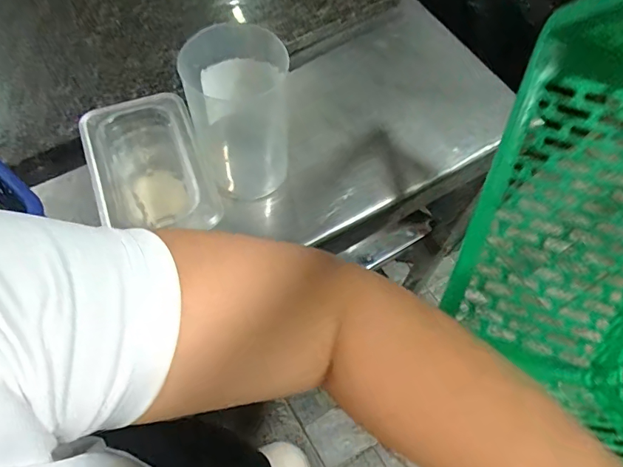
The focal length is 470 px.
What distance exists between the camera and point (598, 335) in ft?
1.503

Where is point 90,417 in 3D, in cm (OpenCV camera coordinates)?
(-7.8, 6.5, 16.8)

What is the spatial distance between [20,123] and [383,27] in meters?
0.525

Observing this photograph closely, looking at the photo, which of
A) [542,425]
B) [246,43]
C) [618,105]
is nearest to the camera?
[542,425]

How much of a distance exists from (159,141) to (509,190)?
0.369m

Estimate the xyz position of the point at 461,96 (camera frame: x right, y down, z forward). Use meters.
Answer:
(0.211, -0.193, 0.667)

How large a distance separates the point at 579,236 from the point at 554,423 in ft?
0.947

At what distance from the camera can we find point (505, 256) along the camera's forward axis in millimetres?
470

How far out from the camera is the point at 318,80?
2.250 ft

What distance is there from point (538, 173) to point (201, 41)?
33.8 centimetres

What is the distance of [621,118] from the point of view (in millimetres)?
413

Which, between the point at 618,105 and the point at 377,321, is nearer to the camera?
the point at 377,321

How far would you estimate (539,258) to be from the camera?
0.461 metres

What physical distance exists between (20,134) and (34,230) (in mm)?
498

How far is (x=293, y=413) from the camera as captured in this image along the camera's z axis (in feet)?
4.213

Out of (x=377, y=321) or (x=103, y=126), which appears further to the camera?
(x=103, y=126)

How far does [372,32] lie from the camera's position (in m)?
0.723

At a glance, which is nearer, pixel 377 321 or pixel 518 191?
pixel 377 321

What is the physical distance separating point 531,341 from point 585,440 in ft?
0.966

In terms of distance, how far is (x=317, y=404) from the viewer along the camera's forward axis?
1273 mm

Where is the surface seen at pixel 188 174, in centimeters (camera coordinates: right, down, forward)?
(-11.5, -5.6, 44.4)

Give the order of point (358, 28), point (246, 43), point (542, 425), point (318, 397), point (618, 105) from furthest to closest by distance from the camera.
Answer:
point (318, 397)
point (358, 28)
point (246, 43)
point (618, 105)
point (542, 425)

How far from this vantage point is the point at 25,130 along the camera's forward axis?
1.891 ft
